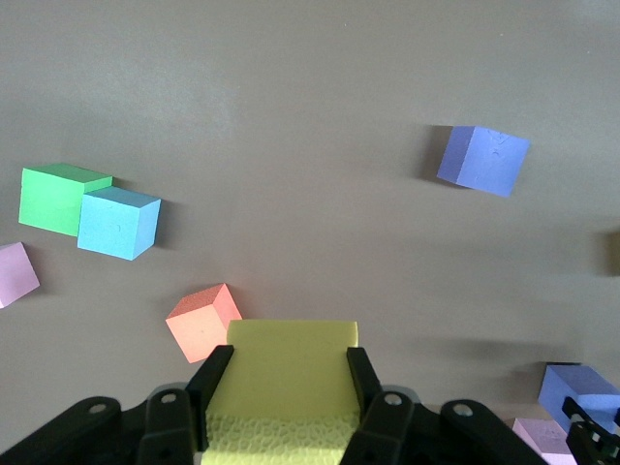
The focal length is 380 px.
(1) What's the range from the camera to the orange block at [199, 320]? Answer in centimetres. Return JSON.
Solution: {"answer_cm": 42.3}
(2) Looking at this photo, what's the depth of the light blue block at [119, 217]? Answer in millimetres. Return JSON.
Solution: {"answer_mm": 388}
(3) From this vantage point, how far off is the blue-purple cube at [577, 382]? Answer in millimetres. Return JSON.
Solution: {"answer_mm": 482}
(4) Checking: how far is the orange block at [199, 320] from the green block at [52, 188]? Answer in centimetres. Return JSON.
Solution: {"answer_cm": 20.3}
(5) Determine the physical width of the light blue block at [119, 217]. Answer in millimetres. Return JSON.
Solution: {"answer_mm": 79}
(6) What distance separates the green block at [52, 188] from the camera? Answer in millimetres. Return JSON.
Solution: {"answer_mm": 380}
